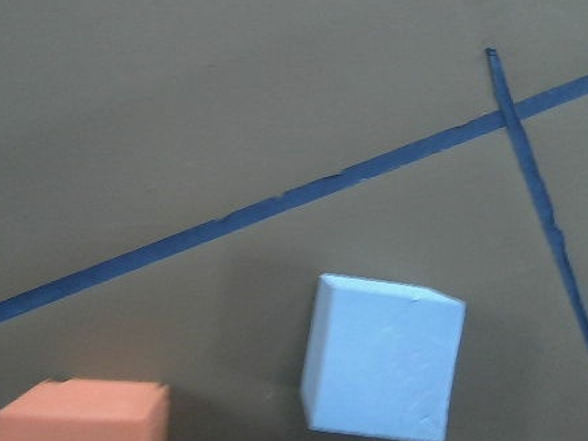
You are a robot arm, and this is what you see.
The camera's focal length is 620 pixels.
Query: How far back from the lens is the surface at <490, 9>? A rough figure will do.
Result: 13 in
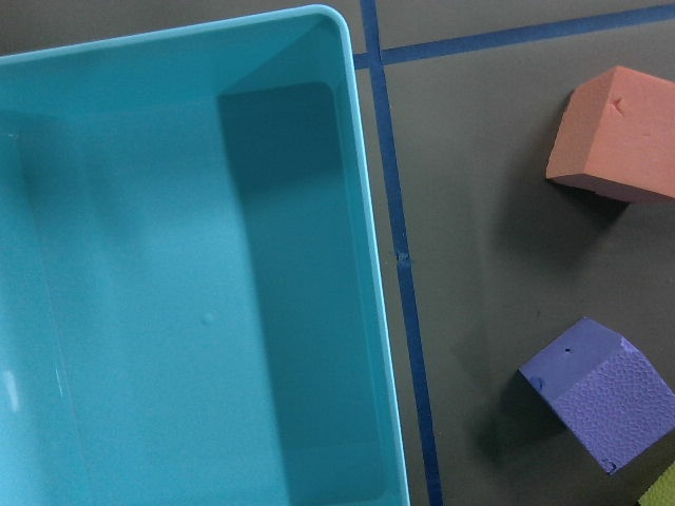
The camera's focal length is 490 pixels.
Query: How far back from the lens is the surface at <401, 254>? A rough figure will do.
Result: 14 in
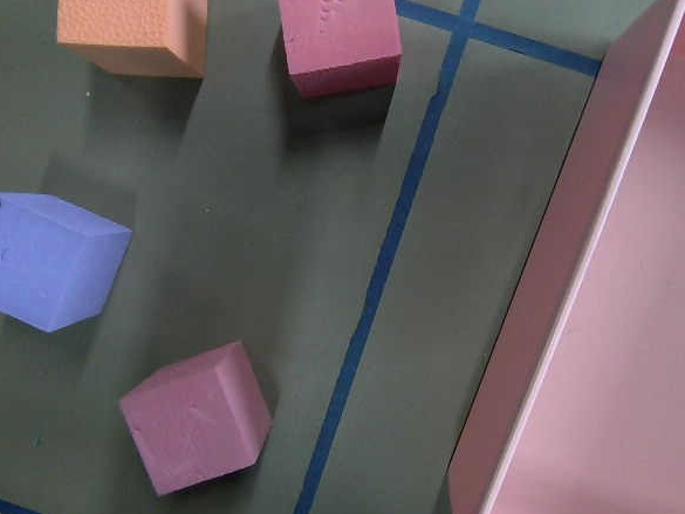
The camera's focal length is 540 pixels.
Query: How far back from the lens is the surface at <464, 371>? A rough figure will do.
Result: 14 in
